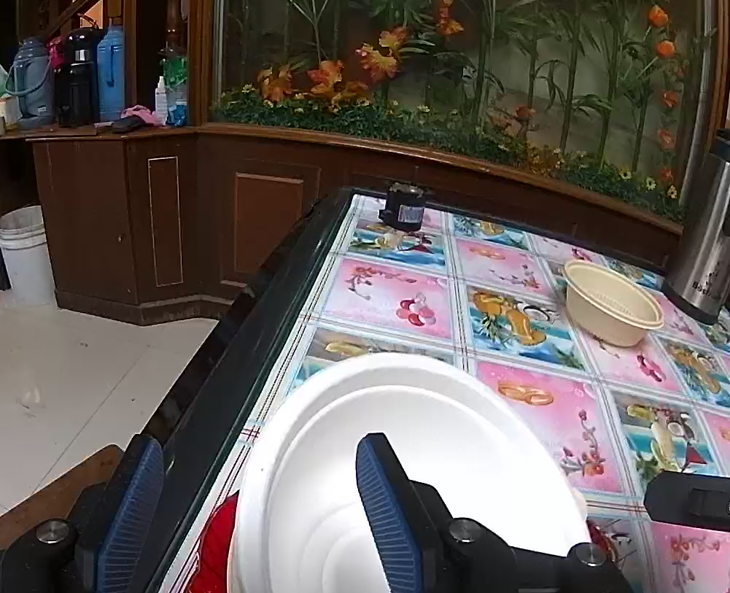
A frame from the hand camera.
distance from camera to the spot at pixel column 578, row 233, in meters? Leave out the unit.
1.379
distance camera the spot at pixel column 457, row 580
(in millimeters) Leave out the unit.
68
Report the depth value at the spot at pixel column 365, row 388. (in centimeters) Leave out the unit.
15.8
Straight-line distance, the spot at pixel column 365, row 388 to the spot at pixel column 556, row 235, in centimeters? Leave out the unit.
70.3
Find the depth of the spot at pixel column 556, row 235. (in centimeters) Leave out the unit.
75.3
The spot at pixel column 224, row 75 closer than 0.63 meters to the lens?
No
